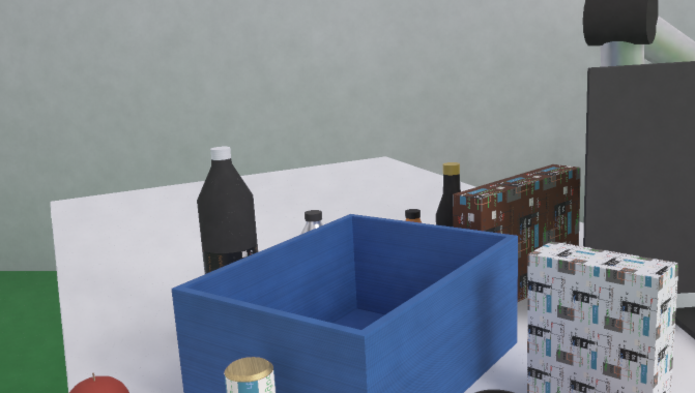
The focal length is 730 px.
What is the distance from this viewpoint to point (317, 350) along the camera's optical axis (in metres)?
0.810

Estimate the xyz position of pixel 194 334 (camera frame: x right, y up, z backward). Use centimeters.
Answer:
(-19.6, -17.7, -93.2)

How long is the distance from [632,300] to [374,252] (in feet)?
1.582

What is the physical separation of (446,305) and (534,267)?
11.7 centimetres

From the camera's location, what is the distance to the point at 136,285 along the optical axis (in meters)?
1.457

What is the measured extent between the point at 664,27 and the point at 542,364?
0.605 meters

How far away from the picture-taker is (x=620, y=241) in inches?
42.04

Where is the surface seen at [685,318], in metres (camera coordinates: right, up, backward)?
(0.525, -0.189, -1.152)

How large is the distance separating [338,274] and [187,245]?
0.608 m

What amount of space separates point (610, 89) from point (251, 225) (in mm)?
558

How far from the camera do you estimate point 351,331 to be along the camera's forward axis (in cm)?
77.9

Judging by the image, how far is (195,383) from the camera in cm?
95.3

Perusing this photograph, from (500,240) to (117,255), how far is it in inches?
37.29

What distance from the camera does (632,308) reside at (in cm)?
83.2

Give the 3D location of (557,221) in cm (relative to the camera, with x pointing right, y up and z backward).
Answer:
(37.6, -4.6, -132.3)

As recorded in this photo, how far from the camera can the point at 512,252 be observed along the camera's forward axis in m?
1.069

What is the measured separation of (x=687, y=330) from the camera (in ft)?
3.664

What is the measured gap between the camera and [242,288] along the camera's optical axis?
103.2 cm
